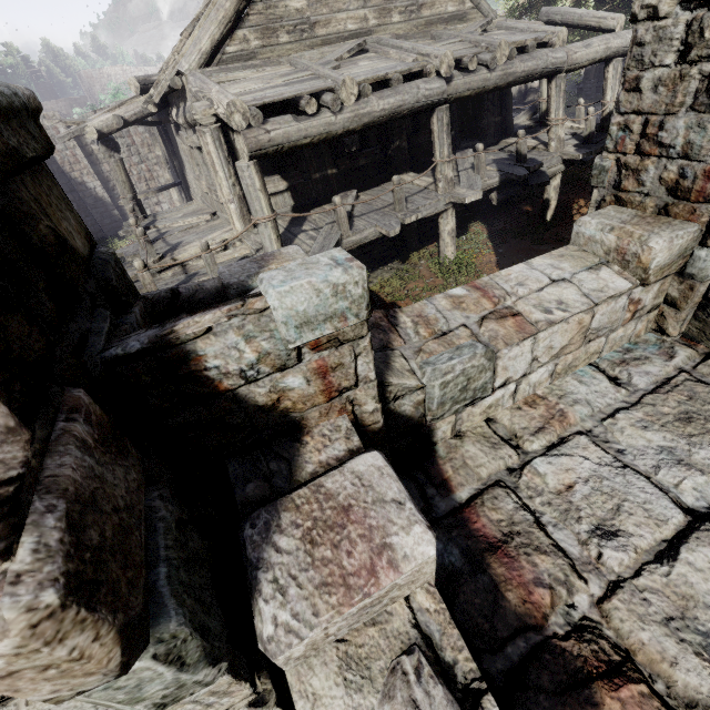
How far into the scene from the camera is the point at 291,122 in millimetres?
6480

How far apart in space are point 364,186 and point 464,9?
17.1ft

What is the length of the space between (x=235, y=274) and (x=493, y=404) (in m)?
2.51

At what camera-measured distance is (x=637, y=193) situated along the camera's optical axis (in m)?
3.52

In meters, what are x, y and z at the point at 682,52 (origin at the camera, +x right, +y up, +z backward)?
(2.63, 2.42, -2.85)

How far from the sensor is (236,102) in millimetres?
5887

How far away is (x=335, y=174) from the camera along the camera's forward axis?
9375 mm

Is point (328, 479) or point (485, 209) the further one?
point (485, 209)

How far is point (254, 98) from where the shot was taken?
639 cm

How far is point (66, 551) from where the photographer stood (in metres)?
0.77

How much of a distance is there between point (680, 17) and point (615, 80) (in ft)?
33.6

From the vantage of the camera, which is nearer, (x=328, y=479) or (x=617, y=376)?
(x=328, y=479)

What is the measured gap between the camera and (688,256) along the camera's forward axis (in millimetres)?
3311

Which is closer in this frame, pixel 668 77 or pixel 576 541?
pixel 576 541

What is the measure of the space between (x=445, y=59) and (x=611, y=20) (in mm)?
6333

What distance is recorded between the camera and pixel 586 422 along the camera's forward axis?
3199 millimetres

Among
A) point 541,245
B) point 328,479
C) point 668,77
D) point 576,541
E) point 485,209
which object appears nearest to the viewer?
point 328,479

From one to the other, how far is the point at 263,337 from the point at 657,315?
4274mm

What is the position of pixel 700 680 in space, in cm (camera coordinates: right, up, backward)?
(185, -174, -190)

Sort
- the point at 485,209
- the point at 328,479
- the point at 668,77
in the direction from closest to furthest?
1. the point at 328,479
2. the point at 668,77
3. the point at 485,209

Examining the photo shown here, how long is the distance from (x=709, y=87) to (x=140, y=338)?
4391mm

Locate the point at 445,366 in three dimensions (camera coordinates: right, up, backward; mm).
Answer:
(706, -91, -2771)

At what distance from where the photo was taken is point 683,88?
9.59 ft
